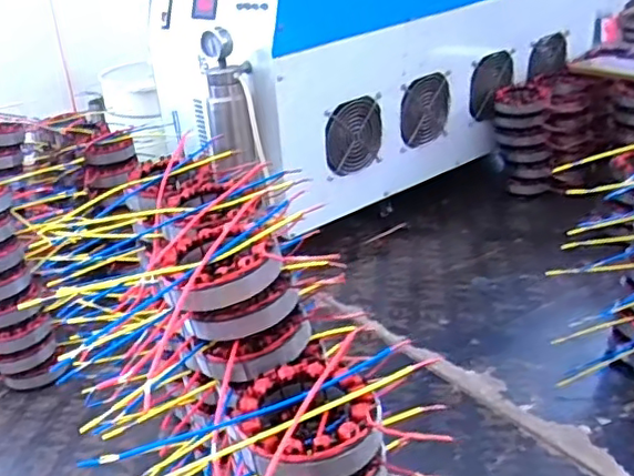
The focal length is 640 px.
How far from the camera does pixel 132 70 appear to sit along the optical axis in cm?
133.6

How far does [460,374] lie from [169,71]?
2.284 ft

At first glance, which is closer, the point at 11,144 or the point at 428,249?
the point at 11,144

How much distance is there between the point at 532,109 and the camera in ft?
3.597

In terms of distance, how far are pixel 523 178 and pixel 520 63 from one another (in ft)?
0.674

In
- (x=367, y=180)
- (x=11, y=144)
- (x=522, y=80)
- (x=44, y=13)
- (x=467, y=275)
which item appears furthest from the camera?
(x=44, y=13)

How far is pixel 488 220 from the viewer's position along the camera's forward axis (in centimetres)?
115.0

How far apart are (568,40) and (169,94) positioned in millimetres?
741

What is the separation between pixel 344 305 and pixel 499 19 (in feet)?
1.990

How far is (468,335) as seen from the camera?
826mm

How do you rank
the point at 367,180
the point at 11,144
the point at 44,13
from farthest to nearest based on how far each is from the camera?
1. the point at 44,13
2. the point at 367,180
3. the point at 11,144

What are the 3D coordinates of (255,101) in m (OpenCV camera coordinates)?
(-0.093, -0.195, 0.922)

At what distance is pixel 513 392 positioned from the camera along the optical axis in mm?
722

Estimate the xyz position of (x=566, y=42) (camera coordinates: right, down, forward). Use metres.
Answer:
(0.446, -0.358, 1.288)

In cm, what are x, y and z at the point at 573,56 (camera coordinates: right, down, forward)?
(46.7, -34.0, 131.5)

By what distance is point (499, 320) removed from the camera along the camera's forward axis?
0.859 m

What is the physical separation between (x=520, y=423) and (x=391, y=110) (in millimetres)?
538

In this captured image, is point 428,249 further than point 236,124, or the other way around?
point 428,249

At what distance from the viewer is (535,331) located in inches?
32.85

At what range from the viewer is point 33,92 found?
1.510 m

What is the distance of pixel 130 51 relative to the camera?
1.538 metres

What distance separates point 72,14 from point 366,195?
904 mm

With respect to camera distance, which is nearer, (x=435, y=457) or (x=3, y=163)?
(x=435, y=457)
